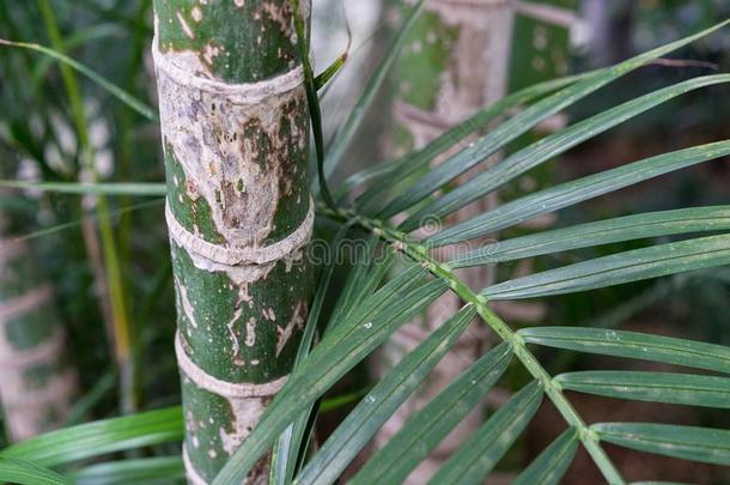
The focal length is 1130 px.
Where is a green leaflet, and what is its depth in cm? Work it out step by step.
Location: (446, 140)
Edges: (344, 188), (592, 73)
Size in pixels = √((592 - 344)² + (188 - 73)²) = 273 px
Real size ≈ 15.0 cm
Distance from the camera = focal length × real size / size in pixels = 1130 × 15.0 / 273 = 62.1 cm
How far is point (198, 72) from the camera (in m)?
0.479
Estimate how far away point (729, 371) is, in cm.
48.1
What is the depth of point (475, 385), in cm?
48.4
